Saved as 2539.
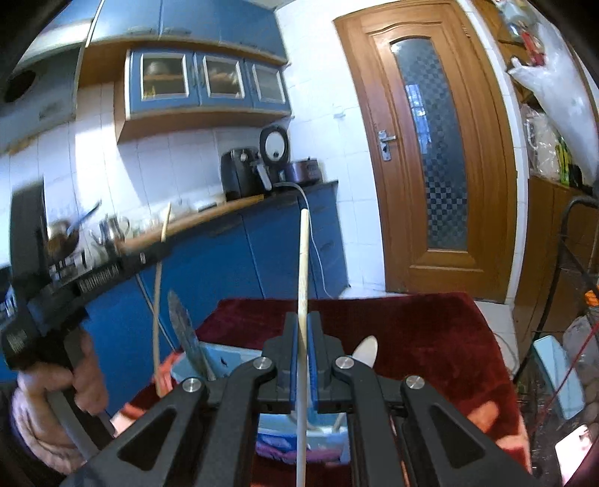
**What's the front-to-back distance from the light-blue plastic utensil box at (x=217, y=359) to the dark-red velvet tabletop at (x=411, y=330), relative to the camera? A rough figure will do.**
From the viewpoint, the dark-red velvet tabletop at (x=411, y=330) is farther than the light-blue plastic utensil box at (x=217, y=359) by approximately 88 millimetres.

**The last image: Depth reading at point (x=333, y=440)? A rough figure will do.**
Point (x=333, y=440) sits 147 millimetres from the camera.

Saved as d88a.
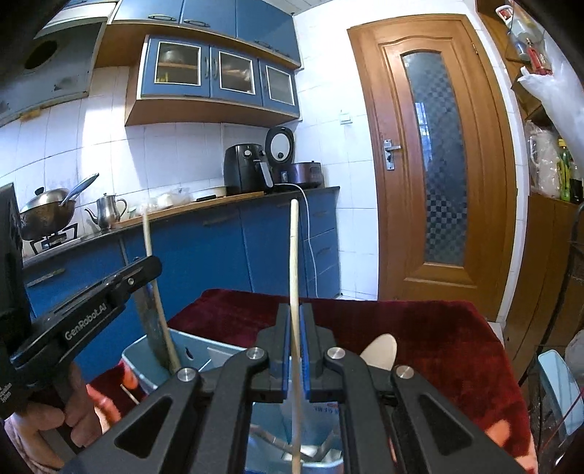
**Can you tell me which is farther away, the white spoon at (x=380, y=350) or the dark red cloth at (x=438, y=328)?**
In this photo, of the white spoon at (x=380, y=350) and the dark red cloth at (x=438, y=328), the more distant one is the dark red cloth.

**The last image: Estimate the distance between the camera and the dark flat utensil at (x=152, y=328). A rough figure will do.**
From the lens, the dark flat utensil at (x=152, y=328) is about 174 millimetres away.

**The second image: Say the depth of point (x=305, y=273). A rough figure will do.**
Measured from the camera, point (x=305, y=273) is 1247 millimetres away.

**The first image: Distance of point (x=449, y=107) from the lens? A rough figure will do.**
Point (x=449, y=107) appears at a camera distance of 816 millimetres.

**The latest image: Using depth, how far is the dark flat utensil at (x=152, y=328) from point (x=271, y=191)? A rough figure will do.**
The vector from the dark flat utensil at (x=152, y=328) to point (x=271, y=191) has a length of 1034 millimetres.

